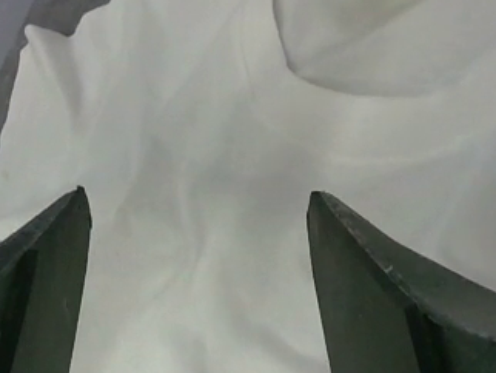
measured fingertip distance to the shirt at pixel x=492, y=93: 0.123 m
